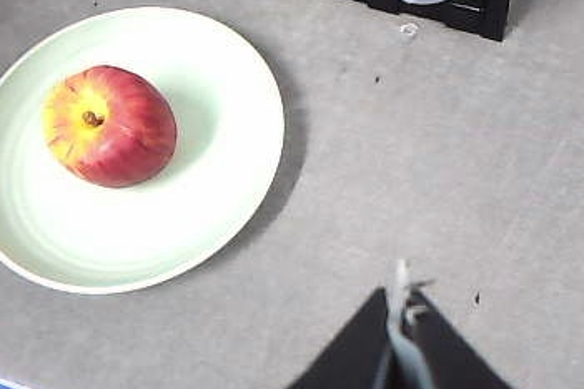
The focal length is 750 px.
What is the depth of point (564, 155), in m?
0.48
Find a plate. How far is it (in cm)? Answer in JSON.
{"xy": [70, 233], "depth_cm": 46.3}
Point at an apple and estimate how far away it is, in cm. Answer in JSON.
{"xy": [110, 128], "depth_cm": 42.3}
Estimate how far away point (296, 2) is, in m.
0.54
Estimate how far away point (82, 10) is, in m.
0.54
